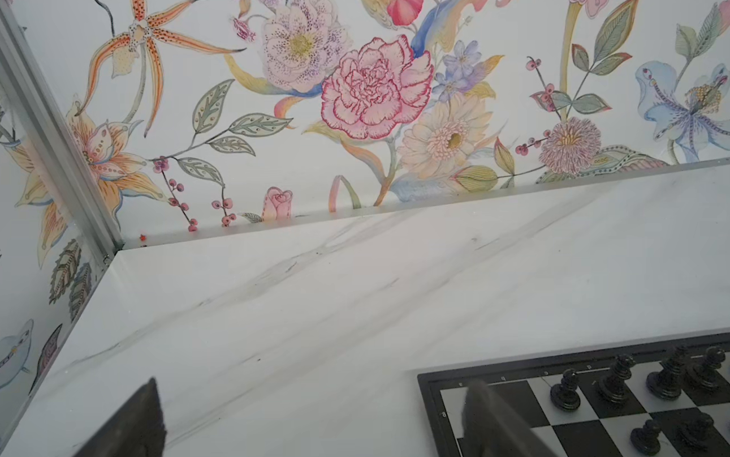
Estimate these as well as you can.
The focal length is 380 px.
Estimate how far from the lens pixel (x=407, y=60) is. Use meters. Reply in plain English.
0.508 m.
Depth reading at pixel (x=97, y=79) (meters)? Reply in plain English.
0.445 m.
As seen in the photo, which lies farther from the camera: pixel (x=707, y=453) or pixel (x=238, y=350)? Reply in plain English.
Farther: pixel (x=238, y=350)
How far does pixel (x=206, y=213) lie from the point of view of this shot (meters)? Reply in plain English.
It's about 0.580 m away.
